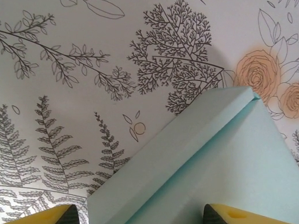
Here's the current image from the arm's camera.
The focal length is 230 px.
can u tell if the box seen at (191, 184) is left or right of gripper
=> right
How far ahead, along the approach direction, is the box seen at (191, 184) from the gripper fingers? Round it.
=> 0.01 m
